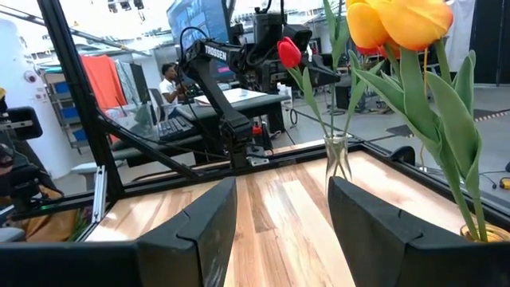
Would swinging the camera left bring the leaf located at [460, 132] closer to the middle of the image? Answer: no
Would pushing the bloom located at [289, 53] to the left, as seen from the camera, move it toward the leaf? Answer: no
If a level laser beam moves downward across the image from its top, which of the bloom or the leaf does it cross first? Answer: the bloom
